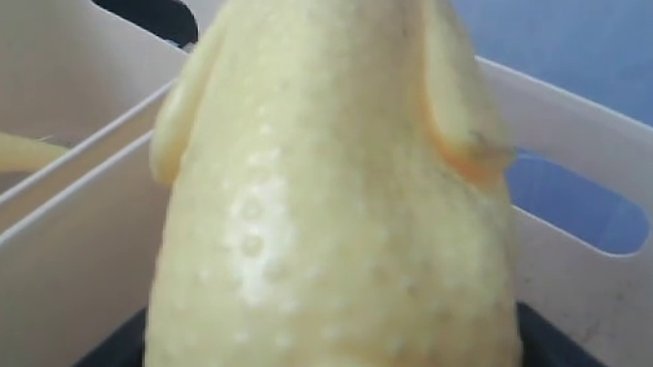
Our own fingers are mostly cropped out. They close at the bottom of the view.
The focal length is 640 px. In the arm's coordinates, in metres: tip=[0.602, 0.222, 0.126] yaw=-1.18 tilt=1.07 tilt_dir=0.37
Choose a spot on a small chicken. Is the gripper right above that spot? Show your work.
Small chicken: pixel (332, 345)
Spot straight below the gripper: (340, 358)
Offset right in the image ≈ -0.005 m
Offset up in the image ≈ -0.020 m (as if seen from straight overhead; perspective puts the point's pixel above the landing spot)
Image right, in the arm's axes = (cos(yaw), sin(yaw)) = (cos(-1.18), sin(-1.18)) = (0.381, -0.925)
Image up, in the arm's axes = (-sin(yaw), cos(yaw)) = (0.925, 0.381)
Move = offset right × image right + offset up × image up = -0.005 × (0.381, -0.925) + (-0.020) × (0.925, 0.381) = (-0.020, -0.003) m
Goal = tip + move = (0.602, 0.222) + (-0.020, -0.003) = (0.582, 0.219) m
Length of the move = √((-0.020)² + (-0.003)²) = 0.02022 m
Lined up (within 0.02 m)? 0.02022 ≥ 0.02, so no
